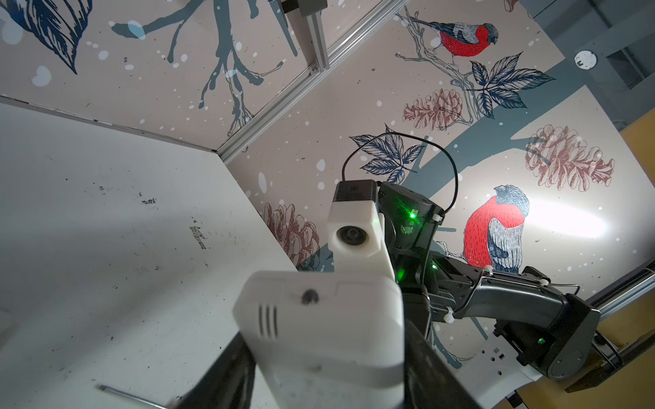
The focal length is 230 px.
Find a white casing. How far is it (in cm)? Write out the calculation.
Position in the image: (351, 216)
Edges: (330, 249), (384, 237)
Apparent size = sqrt((384 - 330)**2 + (249 - 237)**2) = 55 px
Actual size ~ 3.8 cm
Depth = focal length * actual size / apparent size = 230 * 3.8 / 55 = 15.9 cm
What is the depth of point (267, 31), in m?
0.504
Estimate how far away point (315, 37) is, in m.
0.544
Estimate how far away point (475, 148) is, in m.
0.678
